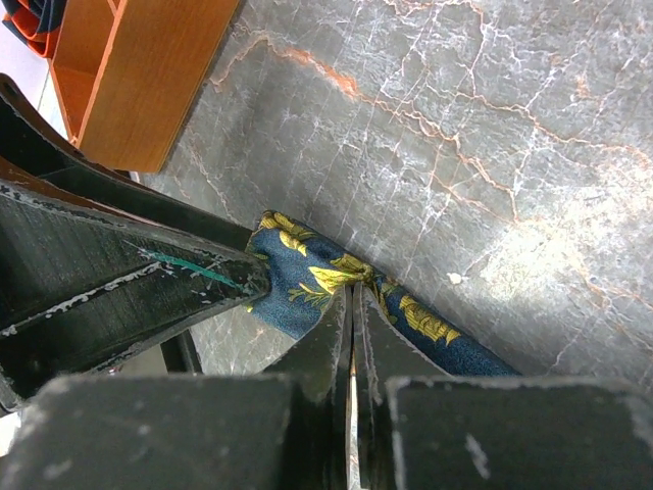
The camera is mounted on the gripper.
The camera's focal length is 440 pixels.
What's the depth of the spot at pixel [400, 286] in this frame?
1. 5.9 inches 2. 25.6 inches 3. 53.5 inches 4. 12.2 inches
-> 1
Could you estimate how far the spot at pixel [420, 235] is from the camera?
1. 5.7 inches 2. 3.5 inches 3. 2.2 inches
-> 1
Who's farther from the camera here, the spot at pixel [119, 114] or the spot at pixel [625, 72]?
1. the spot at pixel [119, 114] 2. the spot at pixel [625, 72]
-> 1
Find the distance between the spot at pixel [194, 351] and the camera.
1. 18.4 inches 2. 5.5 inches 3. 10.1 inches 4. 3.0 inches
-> 3
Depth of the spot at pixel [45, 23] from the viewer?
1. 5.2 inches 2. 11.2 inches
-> 2
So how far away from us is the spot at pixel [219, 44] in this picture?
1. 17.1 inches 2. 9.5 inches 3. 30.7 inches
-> 2
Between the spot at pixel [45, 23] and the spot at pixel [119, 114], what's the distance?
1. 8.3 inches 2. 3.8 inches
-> 2
